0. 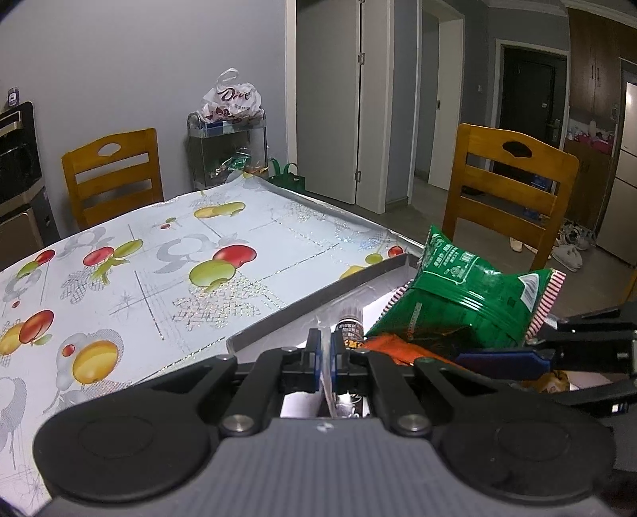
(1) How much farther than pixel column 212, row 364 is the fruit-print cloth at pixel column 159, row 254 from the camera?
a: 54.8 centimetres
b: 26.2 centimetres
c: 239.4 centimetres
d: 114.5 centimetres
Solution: b
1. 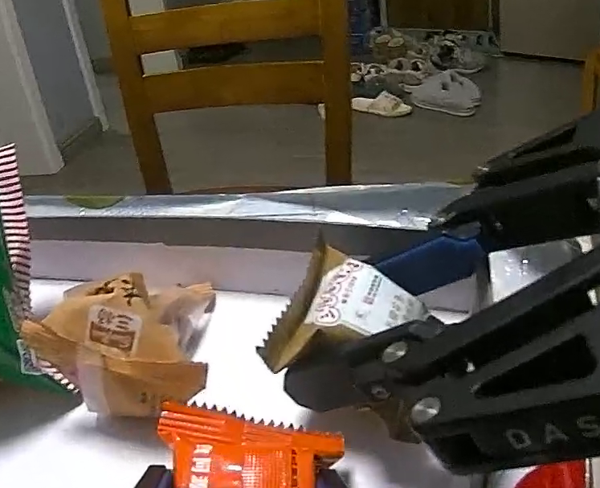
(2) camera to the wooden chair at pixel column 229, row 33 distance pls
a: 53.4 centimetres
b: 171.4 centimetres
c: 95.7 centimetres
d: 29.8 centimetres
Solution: c
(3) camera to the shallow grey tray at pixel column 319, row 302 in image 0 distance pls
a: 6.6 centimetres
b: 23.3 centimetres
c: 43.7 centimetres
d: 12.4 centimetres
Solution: b
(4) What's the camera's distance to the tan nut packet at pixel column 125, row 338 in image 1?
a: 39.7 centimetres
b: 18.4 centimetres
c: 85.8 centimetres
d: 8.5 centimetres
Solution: b
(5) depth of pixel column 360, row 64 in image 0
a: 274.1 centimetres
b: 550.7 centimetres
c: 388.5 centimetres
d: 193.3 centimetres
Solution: d
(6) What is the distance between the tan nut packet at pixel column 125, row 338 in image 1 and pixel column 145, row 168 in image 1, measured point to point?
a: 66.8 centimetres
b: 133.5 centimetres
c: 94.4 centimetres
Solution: c
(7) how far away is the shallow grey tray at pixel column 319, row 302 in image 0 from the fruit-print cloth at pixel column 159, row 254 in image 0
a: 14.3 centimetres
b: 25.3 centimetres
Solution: b
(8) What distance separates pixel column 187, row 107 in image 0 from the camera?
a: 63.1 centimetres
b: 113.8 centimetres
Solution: b
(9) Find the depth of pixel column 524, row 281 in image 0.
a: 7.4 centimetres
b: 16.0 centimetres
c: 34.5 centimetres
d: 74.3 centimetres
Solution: b
